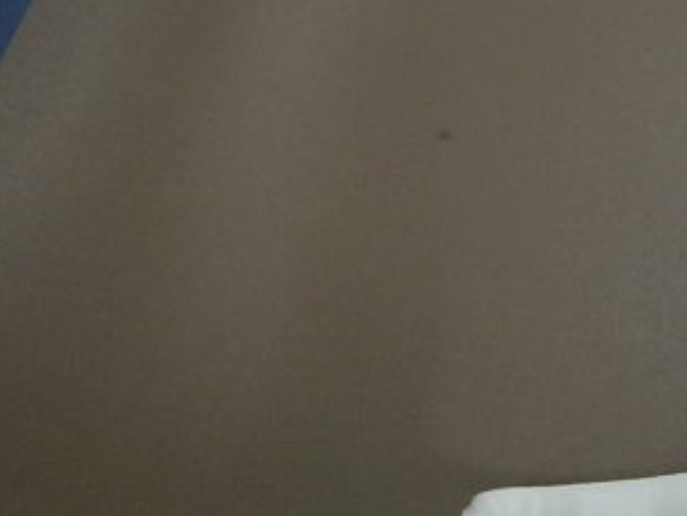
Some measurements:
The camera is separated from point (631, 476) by 24.1 centimeters.
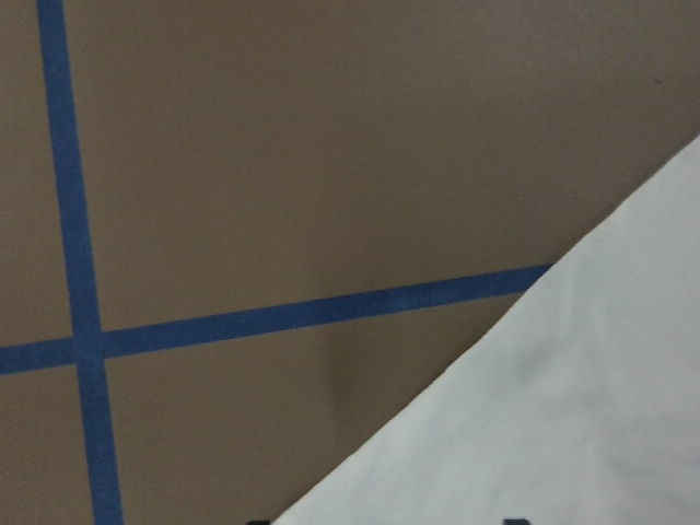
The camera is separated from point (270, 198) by 20.1 centimeters.
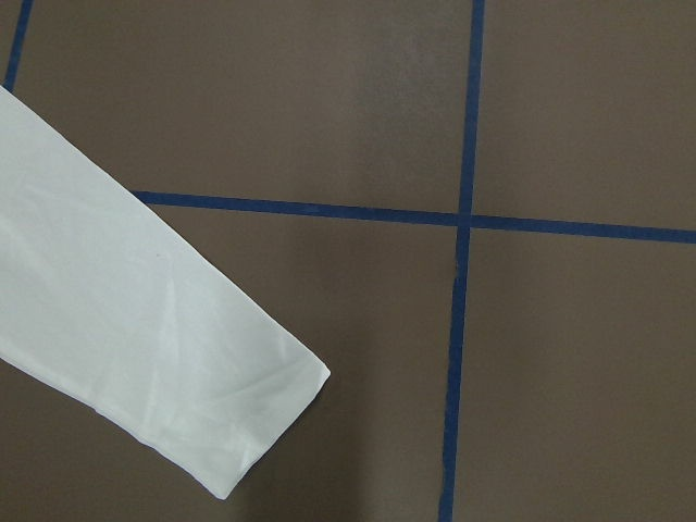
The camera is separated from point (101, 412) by 38.9 centimeters.
